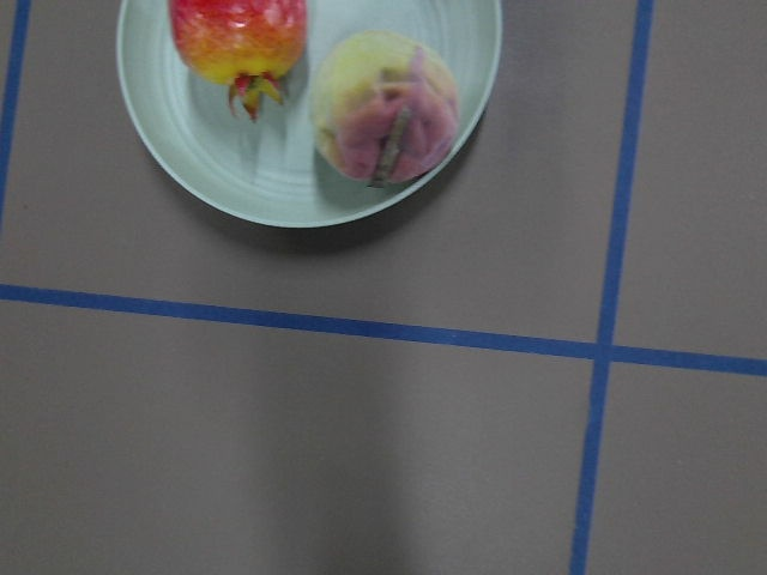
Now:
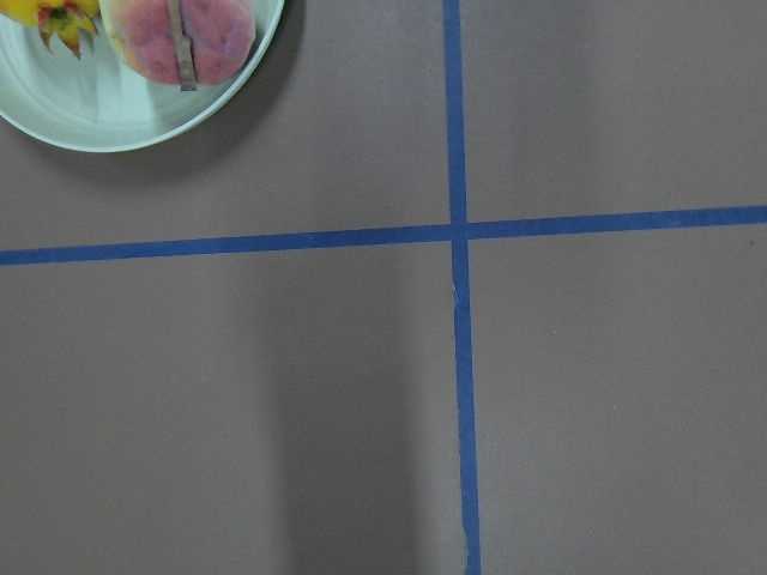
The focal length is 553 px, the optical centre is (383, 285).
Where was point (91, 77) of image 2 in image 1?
[255, 137]
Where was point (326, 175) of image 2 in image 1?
[480, 276]
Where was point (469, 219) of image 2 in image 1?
[614, 342]
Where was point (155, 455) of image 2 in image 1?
[259, 526]
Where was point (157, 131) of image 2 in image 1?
[319, 206]
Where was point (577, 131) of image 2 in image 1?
[729, 276]
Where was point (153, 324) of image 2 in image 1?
[279, 394]
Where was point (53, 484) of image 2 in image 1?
[144, 541]
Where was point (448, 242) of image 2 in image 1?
[591, 361]
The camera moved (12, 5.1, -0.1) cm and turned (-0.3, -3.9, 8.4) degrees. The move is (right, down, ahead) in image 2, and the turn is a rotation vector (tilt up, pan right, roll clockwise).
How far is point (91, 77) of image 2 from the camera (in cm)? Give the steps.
Same point in image 1: (255, 137)
Lens distortion: small
With the camera's turn undone = (255, 137) rotated by (0.3, 3.9, -8.4) degrees = (274, 153)
Shift in x = 274 - 91 = 183 px
Pixels from centre = 274 - 383 = -109 px
Depth = (focal length * move right - pixels from centre * move ahead) / shift = (553 * 12 - (-109) * (-0.1)) / 183 = (6636 - 10.9) / 183 = 6625.1 / 183 = 36.2 cm
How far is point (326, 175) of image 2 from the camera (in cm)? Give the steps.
Same point in image 1: (480, 276)
Lens distortion: small
With the camera's turn undone = (480, 276) rotated by (0.3, 3.9, -8.4) degrees = (517, 256)
Shift in x = 517 - 326 = 191 px
Pixels from centre = 517 - 383 = 134 px
Depth = (focal length * move right - pixels from centre * move ahead) / shift = (553 * 12 - 134 * (-0.1)) / 191 = (6636 - (-13.4)) / 191 = 6649.4 / 191 = 34.8 cm
